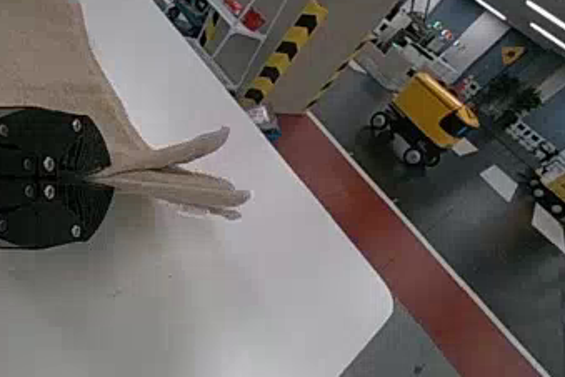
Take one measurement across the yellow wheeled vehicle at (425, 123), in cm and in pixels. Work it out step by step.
Real size ≈ 74.8 cm
Endpoints: (398, 93), (449, 149)
Apparent size = √((449 - 398)² + (149 - 93)²) = 76 px
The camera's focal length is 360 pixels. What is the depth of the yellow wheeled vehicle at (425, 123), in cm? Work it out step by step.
Distance = focal length · real size / apparent size = 360 · 74.8 / 76 = 354.3 cm
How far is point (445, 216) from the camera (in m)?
3.26
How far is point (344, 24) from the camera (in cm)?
234.9
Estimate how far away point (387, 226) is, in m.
2.50
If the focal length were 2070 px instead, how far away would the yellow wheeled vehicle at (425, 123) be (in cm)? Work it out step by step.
Distance = focal length · real size / apparent size = 2070 · 74.8 / 76 = 2037.3 cm
